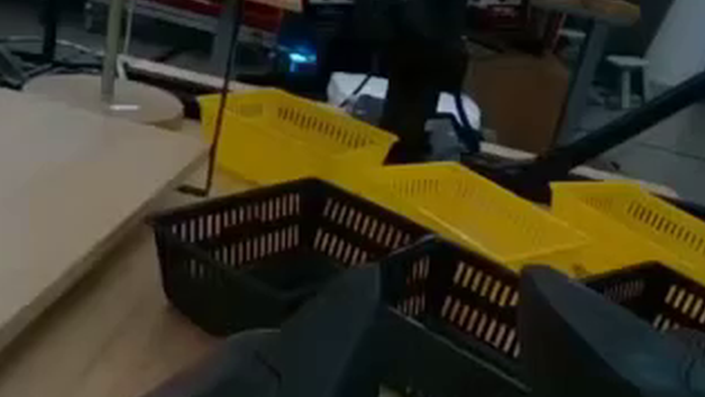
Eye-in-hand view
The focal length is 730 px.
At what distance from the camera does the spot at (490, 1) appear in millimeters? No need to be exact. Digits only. 584
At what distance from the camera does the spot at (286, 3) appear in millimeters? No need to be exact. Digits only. 2242
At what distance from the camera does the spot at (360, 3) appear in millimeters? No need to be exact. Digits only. 569
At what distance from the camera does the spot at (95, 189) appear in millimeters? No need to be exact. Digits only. 475
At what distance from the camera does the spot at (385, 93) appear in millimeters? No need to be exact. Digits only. 801
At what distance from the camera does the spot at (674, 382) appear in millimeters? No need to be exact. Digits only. 68
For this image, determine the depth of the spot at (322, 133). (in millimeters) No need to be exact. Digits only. 711
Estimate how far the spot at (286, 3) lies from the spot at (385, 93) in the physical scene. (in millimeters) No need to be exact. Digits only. 1540
